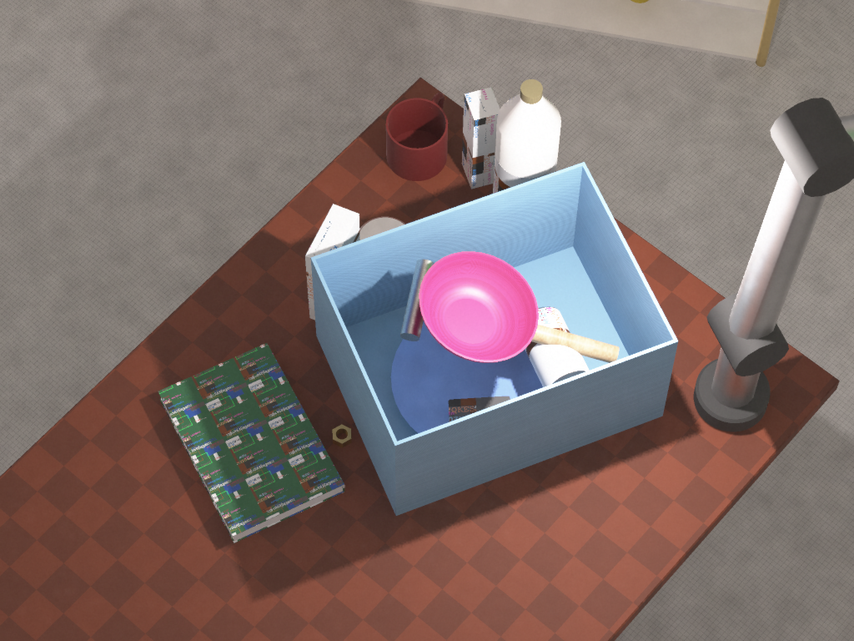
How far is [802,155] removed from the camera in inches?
107.88

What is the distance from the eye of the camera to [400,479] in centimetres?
313.6

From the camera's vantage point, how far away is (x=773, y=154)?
4.472m

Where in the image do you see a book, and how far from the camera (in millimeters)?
(251, 442), 3257 millimeters

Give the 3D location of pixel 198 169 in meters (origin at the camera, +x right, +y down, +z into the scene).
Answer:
(-0.428, -0.283, 4.450)

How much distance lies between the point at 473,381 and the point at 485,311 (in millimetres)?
157

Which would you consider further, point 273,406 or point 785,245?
point 273,406

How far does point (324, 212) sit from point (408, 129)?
184mm

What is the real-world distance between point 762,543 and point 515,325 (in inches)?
42.53

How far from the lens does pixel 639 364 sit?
3.127 m

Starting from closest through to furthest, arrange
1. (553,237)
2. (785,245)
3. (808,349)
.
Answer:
(785,245), (553,237), (808,349)

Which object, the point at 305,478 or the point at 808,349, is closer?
the point at 305,478

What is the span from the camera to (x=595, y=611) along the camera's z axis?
3168 millimetres

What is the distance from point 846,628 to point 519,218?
3.725 feet

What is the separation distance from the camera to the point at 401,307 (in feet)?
11.103

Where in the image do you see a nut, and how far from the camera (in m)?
(342, 441), 3.271 m

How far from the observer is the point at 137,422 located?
3298 mm

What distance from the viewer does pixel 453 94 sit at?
4.533m

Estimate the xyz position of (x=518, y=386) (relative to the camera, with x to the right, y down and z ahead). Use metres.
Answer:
(0.127, 0.091, 3.321)
